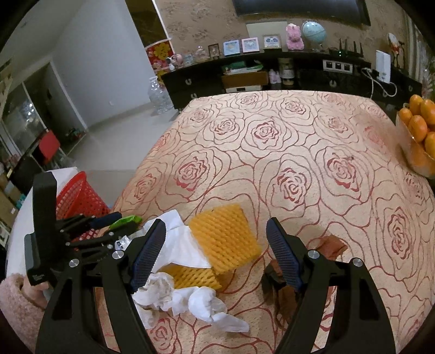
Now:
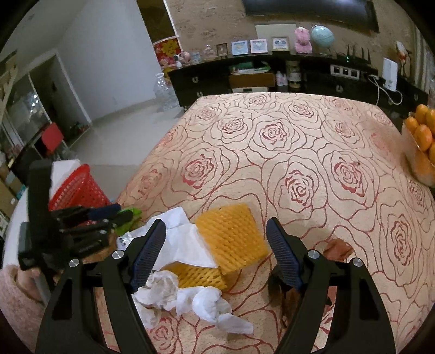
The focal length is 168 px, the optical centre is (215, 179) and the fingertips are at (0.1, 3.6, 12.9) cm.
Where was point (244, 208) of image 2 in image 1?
[236, 208]
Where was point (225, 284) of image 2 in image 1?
[220, 284]
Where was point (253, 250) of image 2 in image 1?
[246, 250]
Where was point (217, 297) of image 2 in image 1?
[211, 297]
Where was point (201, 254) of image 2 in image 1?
[195, 256]
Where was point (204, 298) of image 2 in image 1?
[199, 298]
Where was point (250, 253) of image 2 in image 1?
[243, 253]
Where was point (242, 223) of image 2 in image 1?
[234, 224]
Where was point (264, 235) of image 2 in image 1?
[258, 235]
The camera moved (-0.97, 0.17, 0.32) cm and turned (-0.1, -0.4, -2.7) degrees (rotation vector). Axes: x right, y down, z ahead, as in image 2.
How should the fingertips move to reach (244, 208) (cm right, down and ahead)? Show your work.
Match in image 1: (236, 208)
Lens distortion: small
Without the rotation = (236, 208) rotated by (0.1, 0.4, 2.7) degrees = (236, 209)
Parallax in x = 236 − 244 = -8 px, too small to triangulate
Estimated depth ≈ 19.7 cm
Right of the camera = (x − centre x) × depth / focal length = (244 − 215) × 19.7 / 168 = 3.4 cm
Down from the camera = (y − centre y) × depth / focal length = (208 − 179) × 19.7 / 168 = 3.4 cm
From the fingertips = (right, down, depth) − fingertips = (3.4, 3.4, 19.7) − (0.1, 3.6, 12.9) = (3.3, -0.2, 6.8) cm
Is that point where the fingertips would close? no
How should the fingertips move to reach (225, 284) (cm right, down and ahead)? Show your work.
Match in image 1: (220, 284)
Lens distortion: too large to triangulate
Estimated depth ≈ 14.6 cm
Right of the camera ≈ 1.0 cm
Down from the camera ≈ 10.7 cm
From the fingertips = (right, down, depth) − fingertips = (1.0, 10.7, 14.6) − (0.1, 3.6, 12.9) = (0.9, 7.1, 1.7) cm
Is that point where the fingertips would close? no
